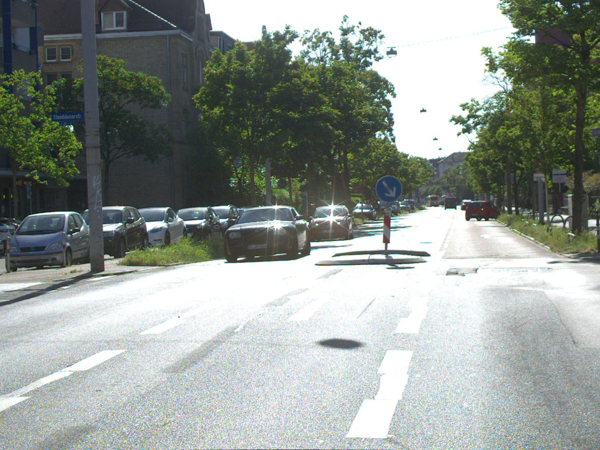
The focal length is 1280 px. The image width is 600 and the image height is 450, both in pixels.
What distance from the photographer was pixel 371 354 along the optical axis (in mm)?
12356

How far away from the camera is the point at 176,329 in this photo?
1481cm

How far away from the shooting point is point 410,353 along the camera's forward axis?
40.7 feet

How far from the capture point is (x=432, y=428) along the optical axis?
8678 millimetres

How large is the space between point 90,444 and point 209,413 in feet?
4.33

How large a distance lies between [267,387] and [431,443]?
240 centimetres

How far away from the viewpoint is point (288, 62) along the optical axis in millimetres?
50191

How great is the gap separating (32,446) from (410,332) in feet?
21.9

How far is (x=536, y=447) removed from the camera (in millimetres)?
7964

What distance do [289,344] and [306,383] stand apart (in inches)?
103

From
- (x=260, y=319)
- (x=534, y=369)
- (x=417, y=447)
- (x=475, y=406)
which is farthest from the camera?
(x=260, y=319)

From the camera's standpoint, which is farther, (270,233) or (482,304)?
(270,233)

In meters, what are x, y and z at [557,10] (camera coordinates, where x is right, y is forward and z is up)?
(7.15, 35.79, 5.91)

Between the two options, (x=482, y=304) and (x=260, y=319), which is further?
(x=482, y=304)

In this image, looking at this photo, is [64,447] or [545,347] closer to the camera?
[64,447]

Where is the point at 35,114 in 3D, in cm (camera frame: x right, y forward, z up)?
(-1269, 6151, 524)

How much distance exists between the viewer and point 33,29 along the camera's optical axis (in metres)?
75.7

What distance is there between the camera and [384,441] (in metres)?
8.10

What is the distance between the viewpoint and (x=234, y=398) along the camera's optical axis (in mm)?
9918

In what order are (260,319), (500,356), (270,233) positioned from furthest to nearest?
(270,233), (260,319), (500,356)

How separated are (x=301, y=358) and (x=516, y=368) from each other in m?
2.03

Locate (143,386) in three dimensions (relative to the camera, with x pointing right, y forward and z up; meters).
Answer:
(-1.28, 10.52, -1.31)

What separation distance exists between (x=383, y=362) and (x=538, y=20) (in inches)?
1106
